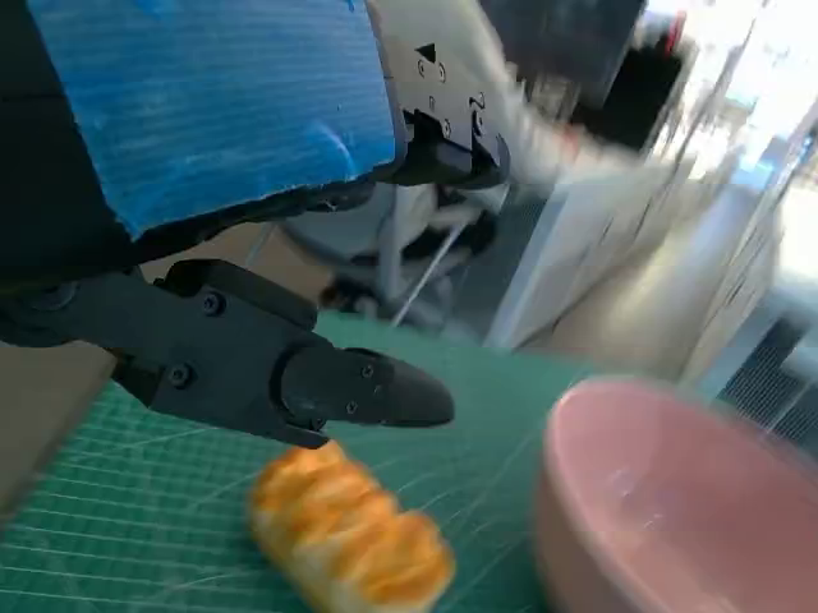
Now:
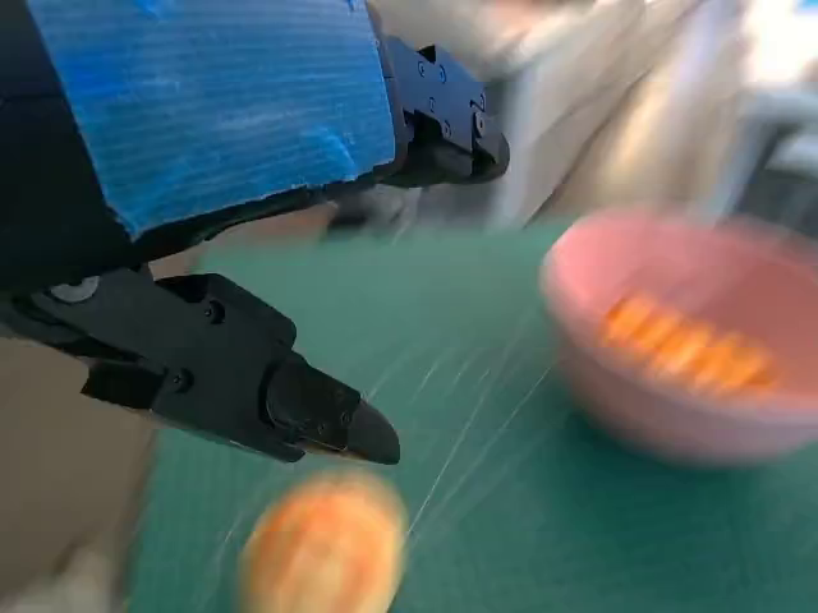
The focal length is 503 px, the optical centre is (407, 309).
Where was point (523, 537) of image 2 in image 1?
out of view
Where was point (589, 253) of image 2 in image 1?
[601, 419]
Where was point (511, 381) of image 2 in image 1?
[477, 540]
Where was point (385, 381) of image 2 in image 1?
hidden
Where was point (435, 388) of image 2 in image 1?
hidden
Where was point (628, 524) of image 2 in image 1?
out of view
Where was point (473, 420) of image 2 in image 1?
hidden
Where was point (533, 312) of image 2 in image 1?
[519, 459]
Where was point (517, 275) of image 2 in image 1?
[510, 410]
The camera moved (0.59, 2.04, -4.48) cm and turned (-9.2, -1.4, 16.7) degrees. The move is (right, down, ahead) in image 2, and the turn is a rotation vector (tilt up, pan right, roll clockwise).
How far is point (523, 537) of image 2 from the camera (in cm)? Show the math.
Same point in image 1: out of view, so can't triangulate
Estimated depth ≈ 27.9 cm
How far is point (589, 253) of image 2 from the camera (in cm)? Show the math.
Same point in image 1: (601, 419)
Lens distortion: small
Corrected for the turn = (601, 419) rotated by (9.2, 1.4, -16.7) degrees = (624, 277)
Parallax in x = 624 − 589 = 35 px
Pixels from centre = 624 − 407 = 217 px
Depth = (focal length × move right − pixels from centre × move ahead) ÷ parallax = (503 × 0.59 − 217 × (-4.48)) ÷ 35 = (296.77 − (-972.16)) ÷ 35 = 1268.93 ÷ 35 = 36.3 cm
